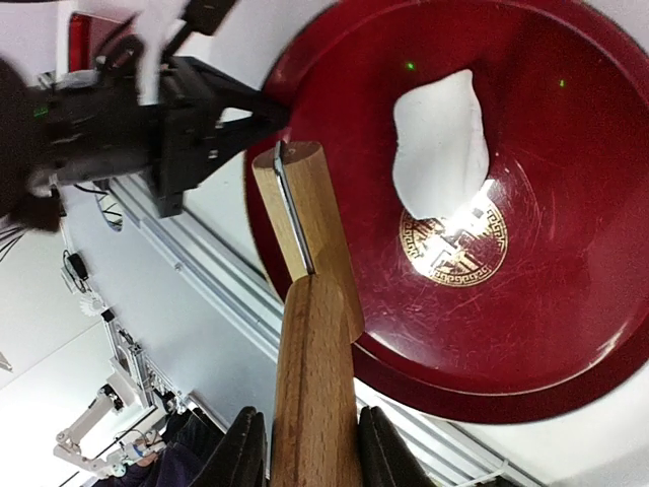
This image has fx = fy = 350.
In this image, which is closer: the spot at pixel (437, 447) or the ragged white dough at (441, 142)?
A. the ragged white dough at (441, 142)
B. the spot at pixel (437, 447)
A
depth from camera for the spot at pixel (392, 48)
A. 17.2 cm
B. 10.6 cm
A
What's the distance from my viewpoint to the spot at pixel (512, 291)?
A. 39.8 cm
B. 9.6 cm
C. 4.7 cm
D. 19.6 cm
D
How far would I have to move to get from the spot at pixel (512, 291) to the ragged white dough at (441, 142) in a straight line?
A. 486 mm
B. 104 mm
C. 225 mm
B
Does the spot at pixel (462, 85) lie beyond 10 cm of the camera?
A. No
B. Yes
B
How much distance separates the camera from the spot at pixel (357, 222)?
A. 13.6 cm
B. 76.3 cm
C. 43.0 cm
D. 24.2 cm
D
